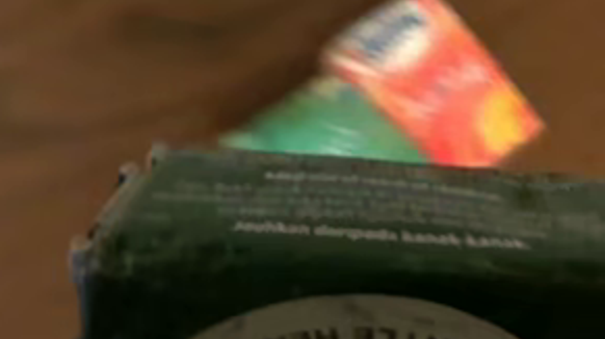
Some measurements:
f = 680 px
viewer distance to point (117,152):
27.6 centimeters
point (19,19) z-depth:
28.7 centimeters
d(point (568,261), point (11,32)):
27.3 centimeters
range to point (231,225):
7.0 centimeters
point (71,134) depth estimate:
27.7 centimeters
estimated 3D distance, point (19,19) to point (117,152):
7.2 centimeters
